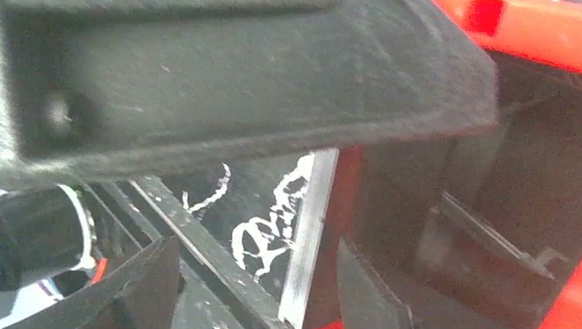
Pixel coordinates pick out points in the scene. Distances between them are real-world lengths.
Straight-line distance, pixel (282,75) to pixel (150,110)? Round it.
0.02 m
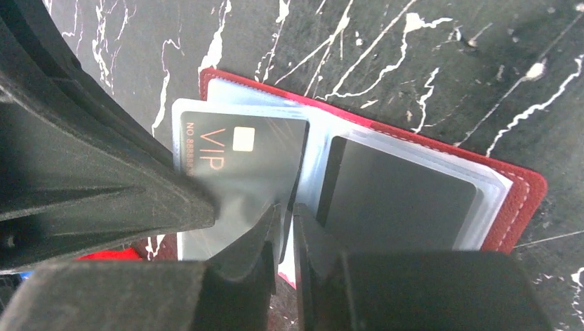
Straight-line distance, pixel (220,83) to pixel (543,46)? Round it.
0.13 m
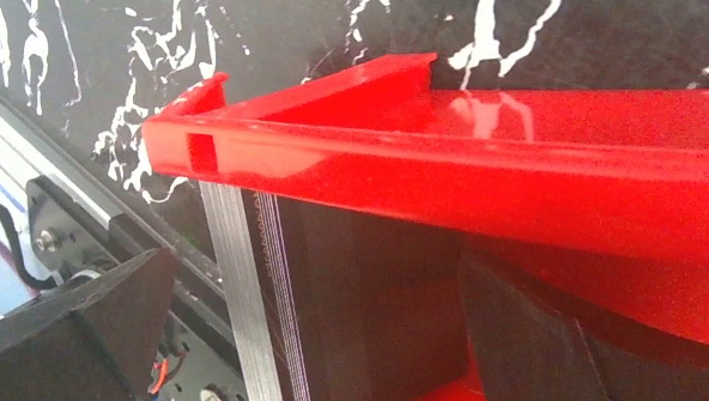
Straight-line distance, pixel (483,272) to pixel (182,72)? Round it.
0.14 m
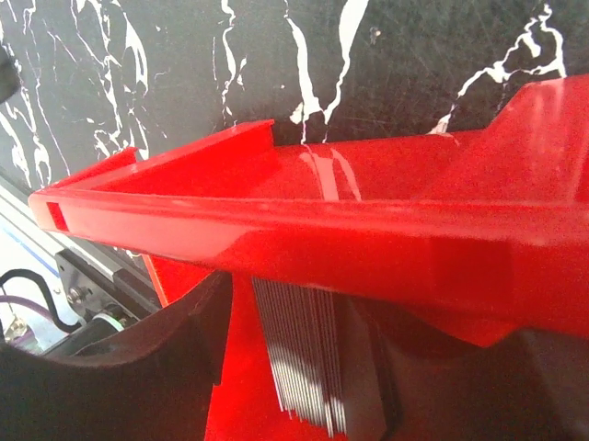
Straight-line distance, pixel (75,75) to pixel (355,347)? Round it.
0.20 m
